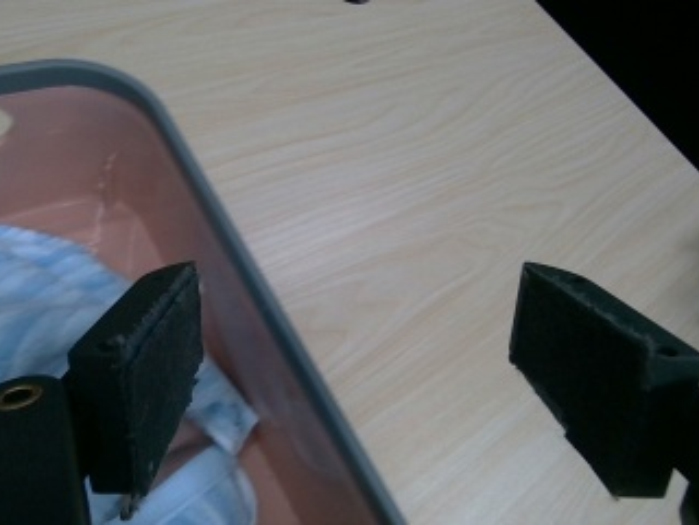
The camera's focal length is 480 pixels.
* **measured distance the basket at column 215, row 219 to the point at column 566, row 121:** 0.418 m.
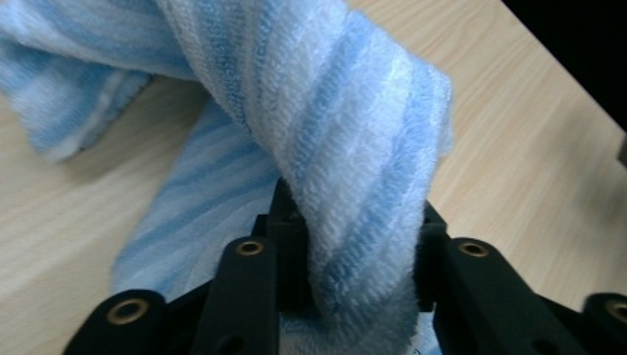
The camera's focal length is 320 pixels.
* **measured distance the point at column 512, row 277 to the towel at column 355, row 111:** 0.048 m.
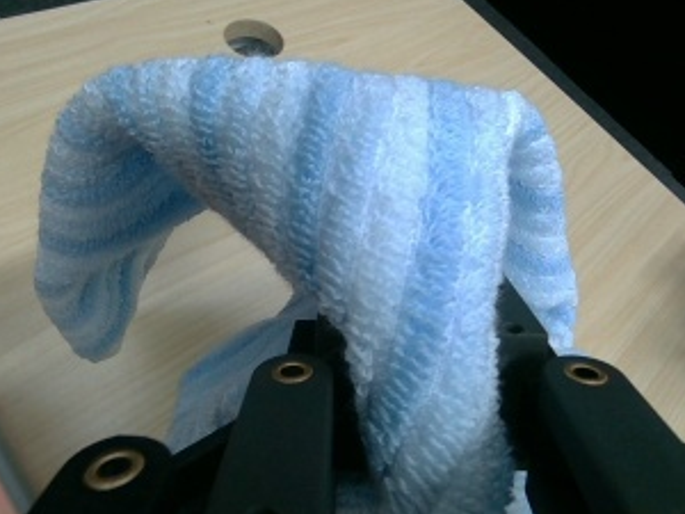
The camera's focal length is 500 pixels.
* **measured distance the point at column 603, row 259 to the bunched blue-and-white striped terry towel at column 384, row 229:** 0.390 m.
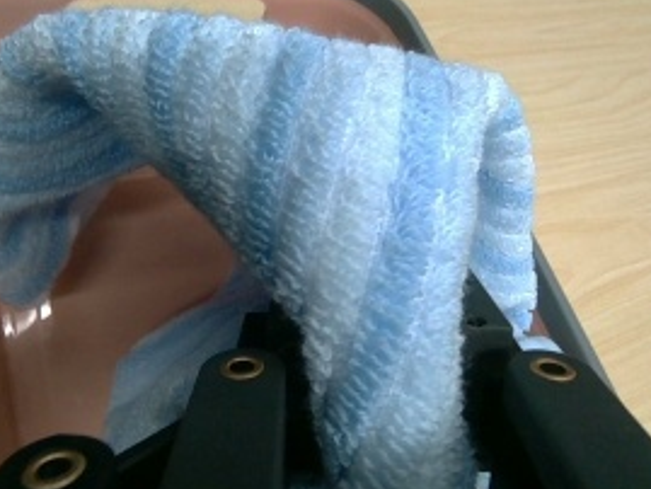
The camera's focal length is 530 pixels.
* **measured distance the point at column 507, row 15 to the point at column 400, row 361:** 0.415 m.
